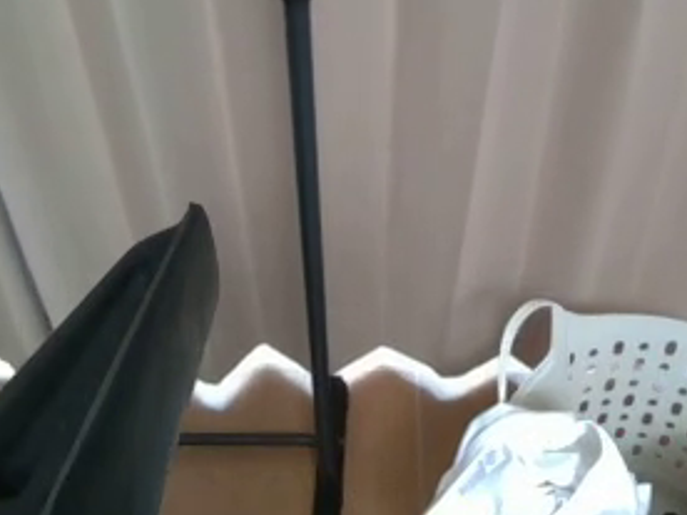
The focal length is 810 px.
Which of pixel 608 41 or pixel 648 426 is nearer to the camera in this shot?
pixel 608 41

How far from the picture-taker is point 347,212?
1139mm

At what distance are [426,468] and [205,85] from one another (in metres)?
0.646

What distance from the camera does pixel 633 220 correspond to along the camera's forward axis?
111.4 centimetres

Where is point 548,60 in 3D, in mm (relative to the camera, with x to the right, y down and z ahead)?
(248, -237, 967)

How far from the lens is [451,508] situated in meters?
0.833

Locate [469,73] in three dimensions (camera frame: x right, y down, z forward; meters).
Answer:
(0.152, -0.220, 0.972)

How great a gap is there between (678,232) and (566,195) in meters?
0.190

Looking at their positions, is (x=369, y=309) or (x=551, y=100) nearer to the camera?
(x=551, y=100)

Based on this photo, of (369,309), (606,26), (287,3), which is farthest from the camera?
(369,309)

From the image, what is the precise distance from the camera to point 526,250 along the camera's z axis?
3.911 ft

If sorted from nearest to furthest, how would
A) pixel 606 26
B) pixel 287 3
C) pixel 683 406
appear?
1. pixel 287 3
2. pixel 606 26
3. pixel 683 406

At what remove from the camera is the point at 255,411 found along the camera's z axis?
1.339m

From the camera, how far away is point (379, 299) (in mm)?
1310

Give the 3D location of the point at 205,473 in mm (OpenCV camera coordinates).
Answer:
(-203, 325, 1250)

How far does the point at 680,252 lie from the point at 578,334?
29.0 cm

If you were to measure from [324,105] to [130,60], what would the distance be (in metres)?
0.223

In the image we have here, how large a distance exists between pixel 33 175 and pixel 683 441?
941 millimetres

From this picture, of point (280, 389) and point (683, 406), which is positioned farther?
point (280, 389)

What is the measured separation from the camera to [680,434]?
3.610ft

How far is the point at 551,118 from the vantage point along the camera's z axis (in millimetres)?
1028

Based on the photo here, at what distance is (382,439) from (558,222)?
1.461 ft

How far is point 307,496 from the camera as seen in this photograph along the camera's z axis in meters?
1.212
